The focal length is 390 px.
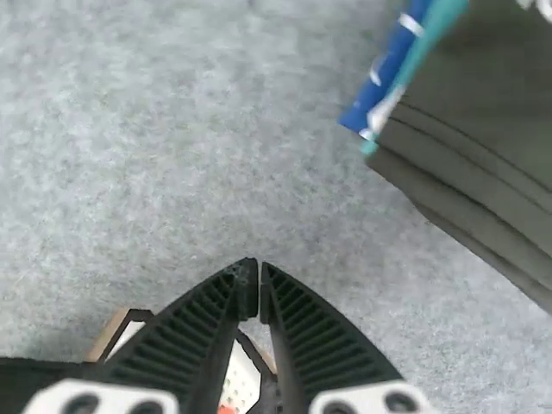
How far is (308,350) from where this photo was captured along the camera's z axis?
9.3 cm

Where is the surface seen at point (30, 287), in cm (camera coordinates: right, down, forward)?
(-16.1, 5.1, 24.7)

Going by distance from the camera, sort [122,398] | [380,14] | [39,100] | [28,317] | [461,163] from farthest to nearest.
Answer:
[28,317]
[39,100]
[380,14]
[461,163]
[122,398]

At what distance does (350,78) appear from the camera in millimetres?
190

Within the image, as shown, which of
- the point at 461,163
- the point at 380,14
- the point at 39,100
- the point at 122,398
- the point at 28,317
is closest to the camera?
the point at 122,398

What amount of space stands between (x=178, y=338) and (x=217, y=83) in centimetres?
13.6

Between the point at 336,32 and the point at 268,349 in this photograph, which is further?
the point at 268,349

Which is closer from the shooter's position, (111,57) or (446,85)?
(446,85)

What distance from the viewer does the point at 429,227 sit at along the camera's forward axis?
0.224 m

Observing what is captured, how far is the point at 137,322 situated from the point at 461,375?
22.4cm

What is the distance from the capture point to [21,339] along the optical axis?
0.266 meters

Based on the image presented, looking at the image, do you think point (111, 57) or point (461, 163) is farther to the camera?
point (111, 57)

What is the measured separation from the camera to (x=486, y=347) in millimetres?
261

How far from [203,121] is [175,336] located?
13.2cm

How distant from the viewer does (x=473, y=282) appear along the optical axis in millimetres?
239

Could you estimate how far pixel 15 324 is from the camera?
26.0 centimetres

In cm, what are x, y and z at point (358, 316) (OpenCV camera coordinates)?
(4.8, 7.0, 25.1)

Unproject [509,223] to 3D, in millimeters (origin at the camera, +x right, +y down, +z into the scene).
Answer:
(85, 6, 148)

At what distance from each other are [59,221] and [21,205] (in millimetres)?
22

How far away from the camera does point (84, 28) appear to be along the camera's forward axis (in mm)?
183

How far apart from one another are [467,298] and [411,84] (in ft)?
0.510

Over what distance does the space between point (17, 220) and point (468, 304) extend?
278 millimetres

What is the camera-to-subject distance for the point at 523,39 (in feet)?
0.430
